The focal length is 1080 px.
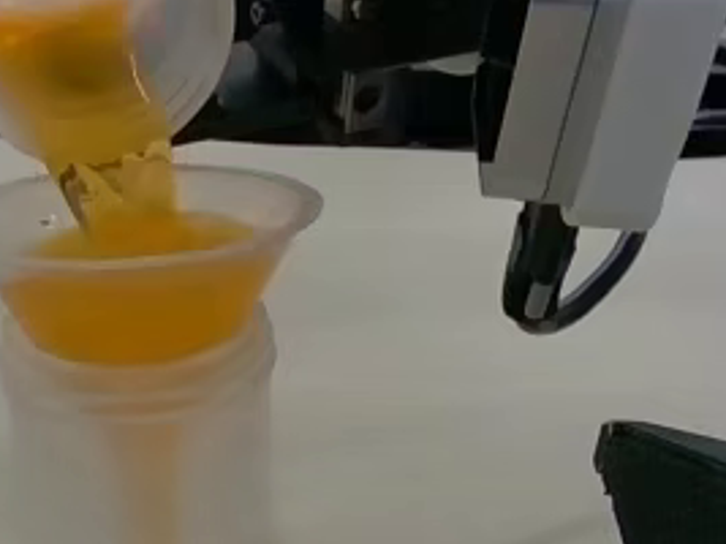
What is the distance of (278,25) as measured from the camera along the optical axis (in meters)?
0.207

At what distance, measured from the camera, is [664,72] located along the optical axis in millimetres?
158

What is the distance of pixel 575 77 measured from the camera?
0.524 ft

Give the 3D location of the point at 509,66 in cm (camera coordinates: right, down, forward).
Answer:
(2.0, -2.9, 16.4)

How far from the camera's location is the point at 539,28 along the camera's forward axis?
0.157 meters

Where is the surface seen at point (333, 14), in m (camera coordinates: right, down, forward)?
(-0.006, -0.043, 0.189)

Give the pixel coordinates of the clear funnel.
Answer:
(134, 270)

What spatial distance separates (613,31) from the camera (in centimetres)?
15.5

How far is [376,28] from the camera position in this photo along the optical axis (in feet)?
0.616

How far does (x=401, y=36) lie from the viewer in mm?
189

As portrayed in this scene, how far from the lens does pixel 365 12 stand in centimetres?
18.6
